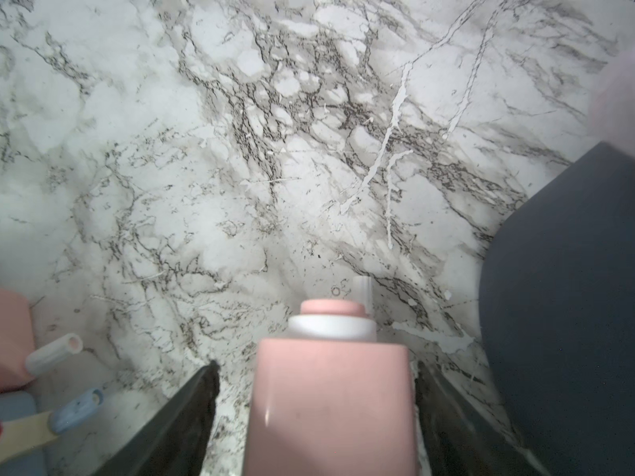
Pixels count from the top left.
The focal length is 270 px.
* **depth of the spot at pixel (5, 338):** 5 inches
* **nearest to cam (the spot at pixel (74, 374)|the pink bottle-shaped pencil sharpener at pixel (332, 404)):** the pink bottle-shaped pencil sharpener at pixel (332, 404)
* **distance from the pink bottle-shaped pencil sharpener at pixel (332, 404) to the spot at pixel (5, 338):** 7 inches
